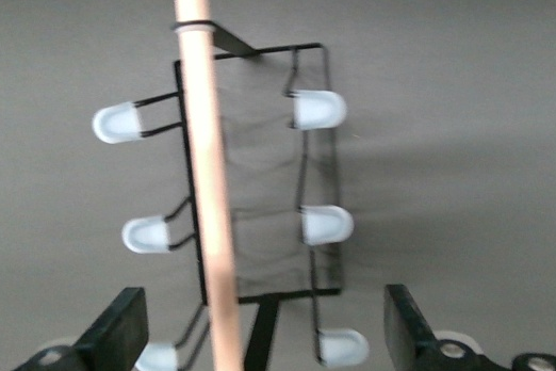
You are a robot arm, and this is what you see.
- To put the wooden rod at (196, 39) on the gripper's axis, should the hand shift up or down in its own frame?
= up
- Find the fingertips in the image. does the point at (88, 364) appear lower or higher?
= lower
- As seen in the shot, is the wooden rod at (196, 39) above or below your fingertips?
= above
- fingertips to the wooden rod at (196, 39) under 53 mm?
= no
